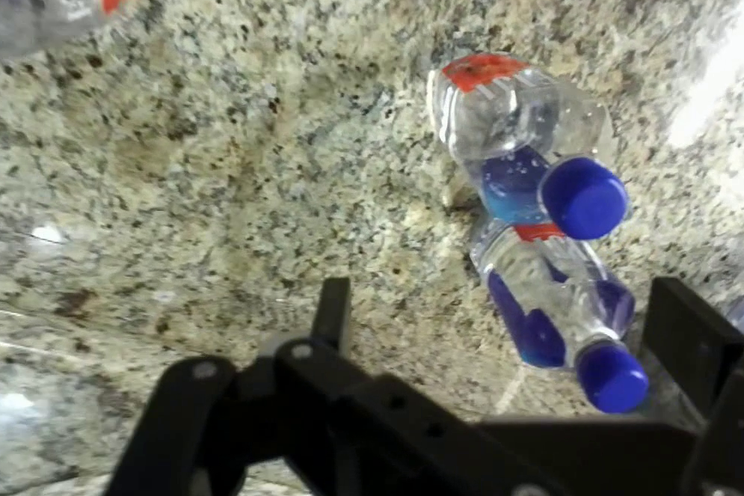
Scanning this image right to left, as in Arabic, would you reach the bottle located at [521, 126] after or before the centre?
before

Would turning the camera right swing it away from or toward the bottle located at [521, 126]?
toward

